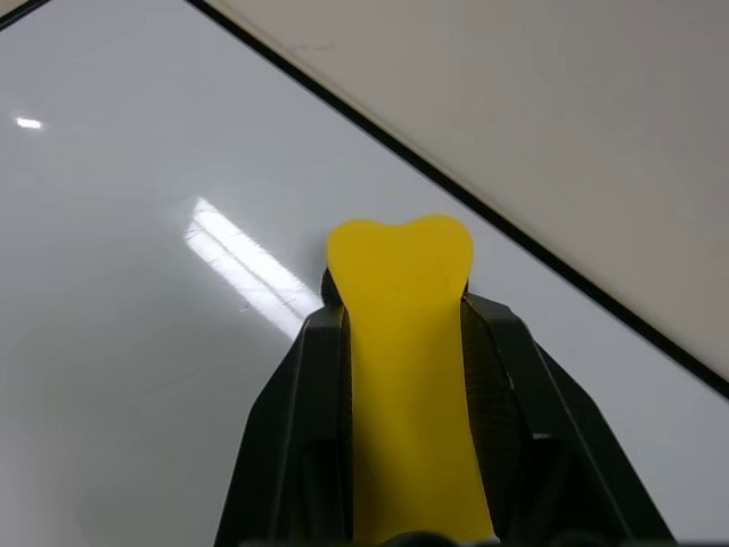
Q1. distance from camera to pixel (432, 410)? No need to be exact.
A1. About 0.09 meters.

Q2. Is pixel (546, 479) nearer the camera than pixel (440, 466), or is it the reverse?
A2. That's pixel (546, 479).

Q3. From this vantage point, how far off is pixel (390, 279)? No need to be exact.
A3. Somewhere near 0.10 meters.

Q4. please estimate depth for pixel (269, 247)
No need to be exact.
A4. That's 0.12 meters.

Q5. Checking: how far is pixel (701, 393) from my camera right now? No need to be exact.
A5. It's about 0.11 meters away.

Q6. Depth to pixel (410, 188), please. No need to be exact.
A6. 0.12 meters.

